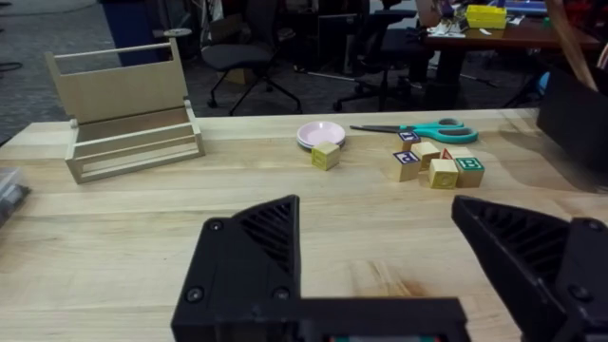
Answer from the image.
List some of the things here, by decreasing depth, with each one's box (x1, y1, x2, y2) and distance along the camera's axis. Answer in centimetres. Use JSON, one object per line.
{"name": "black office chair", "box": [201, 0, 302, 116], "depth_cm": 254.2}
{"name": "yellow box", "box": [466, 5, 506, 28], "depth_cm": 157.8}
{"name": "wooden desk", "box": [416, 0, 601, 109], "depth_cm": 152.1}
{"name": "pink plate", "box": [297, 122, 346, 146], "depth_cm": 59.7}
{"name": "wooden box", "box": [46, 39, 204, 183], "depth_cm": 59.1}
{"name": "teal scissors", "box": [350, 118, 479, 143], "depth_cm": 58.9}
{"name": "wooden letter block", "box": [395, 132, 420, 152], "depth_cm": 52.5}
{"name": "wooden letter block", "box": [312, 142, 340, 171], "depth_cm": 50.1}
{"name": "wooden letter block", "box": [411, 142, 441, 171], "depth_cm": 49.7}
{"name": "wooden letter block", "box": [441, 147, 475, 160], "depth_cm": 49.4}
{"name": "wooden letter block", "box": [388, 151, 421, 182], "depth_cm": 47.7}
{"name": "wooden letter block", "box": [428, 159, 459, 189], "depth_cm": 46.1}
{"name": "wooden letter block", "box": [455, 158, 484, 188], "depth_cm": 46.1}
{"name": "black bin", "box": [537, 67, 608, 171], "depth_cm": 45.8}
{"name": "wooden stick", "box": [545, 0, 598, 91], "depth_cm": 43.9}
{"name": "wooden desk", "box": [0, 109, 608, 342], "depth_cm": 38.4}

